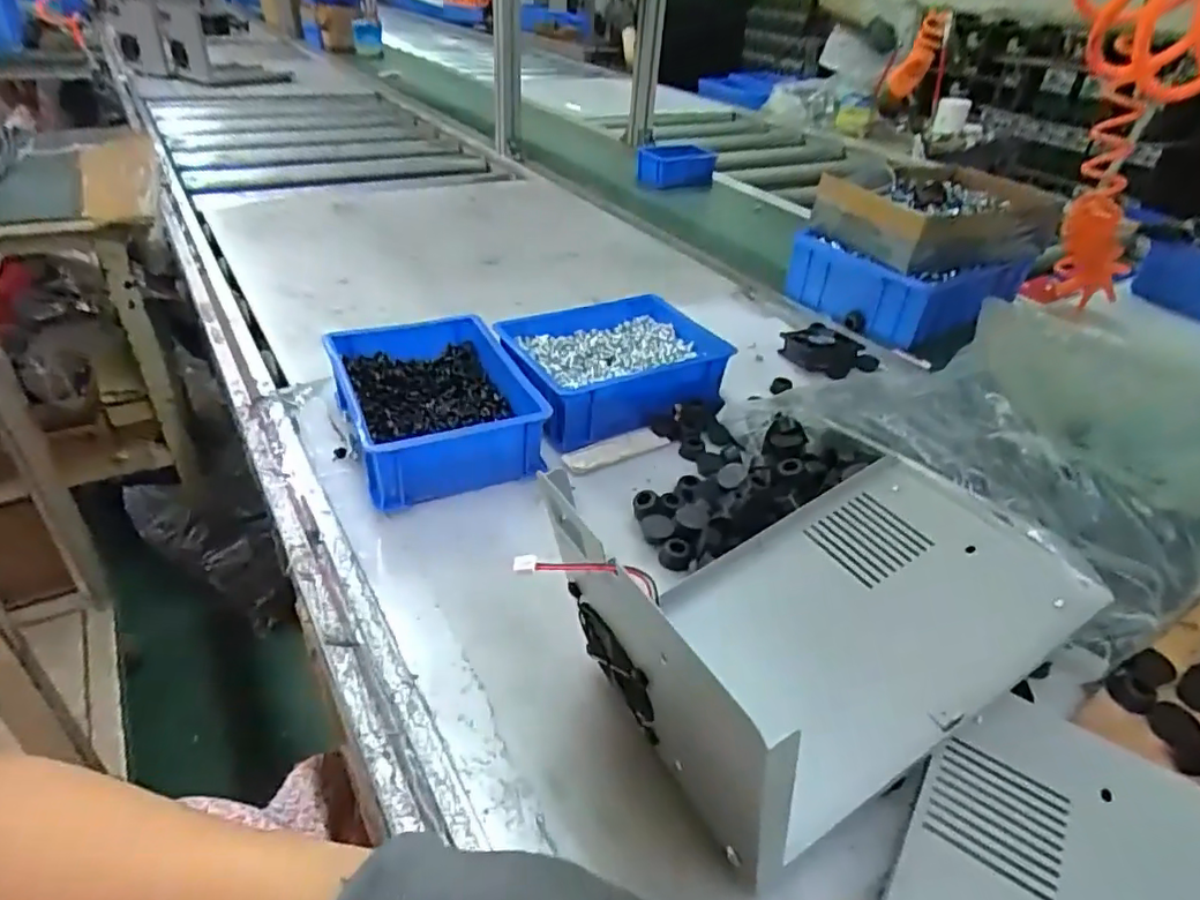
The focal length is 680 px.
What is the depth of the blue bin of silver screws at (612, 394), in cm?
66.7
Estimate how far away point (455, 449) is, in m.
0.556
